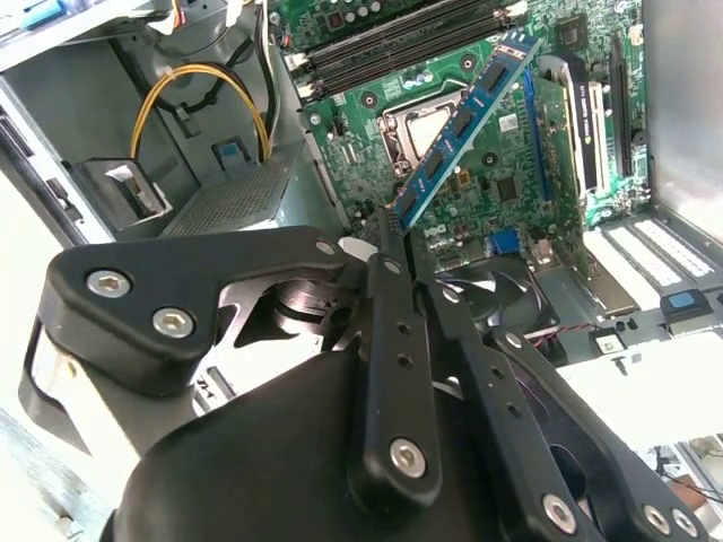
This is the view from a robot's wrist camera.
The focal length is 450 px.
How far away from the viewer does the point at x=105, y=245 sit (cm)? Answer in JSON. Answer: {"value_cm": 8.2}
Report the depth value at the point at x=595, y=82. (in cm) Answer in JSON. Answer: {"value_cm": 31.5}
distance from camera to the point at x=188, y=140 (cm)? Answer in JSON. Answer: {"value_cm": 35.7}
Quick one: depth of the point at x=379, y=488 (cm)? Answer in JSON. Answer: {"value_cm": 6.1}
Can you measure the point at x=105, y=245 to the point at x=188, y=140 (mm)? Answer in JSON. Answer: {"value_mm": 306}
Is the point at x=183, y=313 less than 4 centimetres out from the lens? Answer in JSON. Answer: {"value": false}
